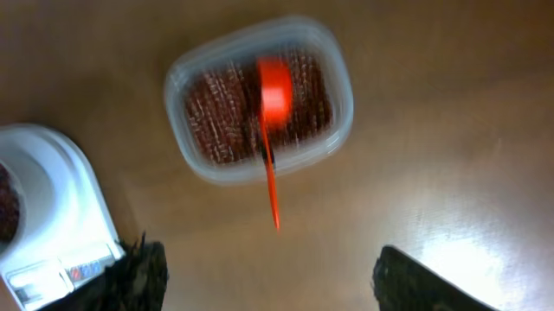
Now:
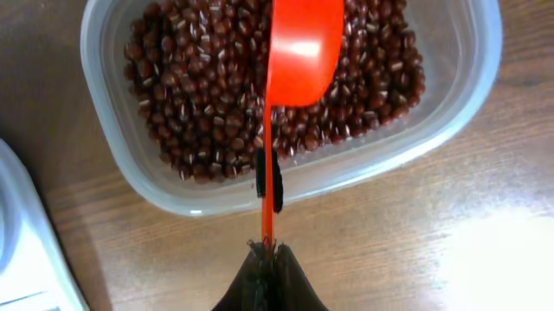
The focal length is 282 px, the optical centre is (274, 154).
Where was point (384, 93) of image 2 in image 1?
[315, 122]
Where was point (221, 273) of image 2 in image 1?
[222, 227]
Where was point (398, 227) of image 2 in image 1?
[326, 194]
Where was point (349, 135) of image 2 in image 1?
[297, 142]
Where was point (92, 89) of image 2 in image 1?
[171, 116]
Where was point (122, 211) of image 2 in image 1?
[157, 190]
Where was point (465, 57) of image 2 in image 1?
[342, 110]
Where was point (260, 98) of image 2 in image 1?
[253, 123]
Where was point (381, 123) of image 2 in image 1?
[313, 137]
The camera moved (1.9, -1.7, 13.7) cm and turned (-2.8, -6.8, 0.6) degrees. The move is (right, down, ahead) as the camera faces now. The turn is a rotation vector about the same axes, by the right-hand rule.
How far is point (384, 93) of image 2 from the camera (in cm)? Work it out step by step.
Match in image 1: (315, 122)
Lens distortion: small
With the camera's turn undone = (315, 122) rotated by (2.8, 6.8, -0.6) degrees = (350, 106)
Disparity in x = 350 − 384 = -34 px
Pixels from centre = 350 − 274 = 76 px
Depth = (focal length × move right − pixels from centre × move ahead) / disparity = (282 × 1.9 − 76 × 13.7) / (-34) = (535.8 − 1041.2) / (-34) = -505.4 / (-34) = 14.9 cm
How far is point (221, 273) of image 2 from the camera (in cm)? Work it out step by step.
Match in image 1: (222, 227)
Lens distortion: small
With the camera's turn undone = (222, 227) rotated by (2.8, 6.8, -0.6) degrees = (257, 212)
Disparity in y = 212 − 273 = -61 px
Pixels from centre = 212 − 154 = 58 px
Depth = (focal length × move down − pixels from centre × move ahead) / disparity = (282 × (-1.7) − 58 × 13.7) / (-61) = (-479.4 − 794.6) / (-61) = -1274 / (-61) = 20.9 cm
